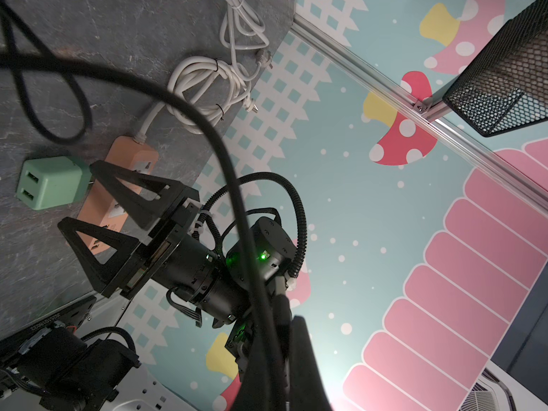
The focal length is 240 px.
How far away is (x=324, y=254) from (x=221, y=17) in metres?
0.551

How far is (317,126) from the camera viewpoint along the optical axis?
0.671 m

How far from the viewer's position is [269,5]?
1.451 feet

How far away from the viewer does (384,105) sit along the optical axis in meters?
0.665

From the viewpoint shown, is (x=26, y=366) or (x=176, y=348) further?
(x=176, y=348)

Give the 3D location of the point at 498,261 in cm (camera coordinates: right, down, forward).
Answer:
(63.1, 14.6, 65.3)

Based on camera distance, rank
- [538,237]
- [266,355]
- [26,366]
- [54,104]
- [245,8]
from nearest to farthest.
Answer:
[266,355]
[54,104]
[245,8]
[26,366]
[538,237]

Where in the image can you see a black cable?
(235,197)

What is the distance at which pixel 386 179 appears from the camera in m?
0.664

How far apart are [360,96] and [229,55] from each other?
1.368ft

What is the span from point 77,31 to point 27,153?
108 mm

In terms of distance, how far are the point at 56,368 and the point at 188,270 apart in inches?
10.86

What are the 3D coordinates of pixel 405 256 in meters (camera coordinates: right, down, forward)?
(0.369, 0.134, 0.661)

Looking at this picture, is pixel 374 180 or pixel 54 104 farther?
pixel 374 180

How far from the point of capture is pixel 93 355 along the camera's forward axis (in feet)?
1.202

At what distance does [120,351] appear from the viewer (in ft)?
1.262

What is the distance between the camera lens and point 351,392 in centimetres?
66.4

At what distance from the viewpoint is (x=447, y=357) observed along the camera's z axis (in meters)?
0.655
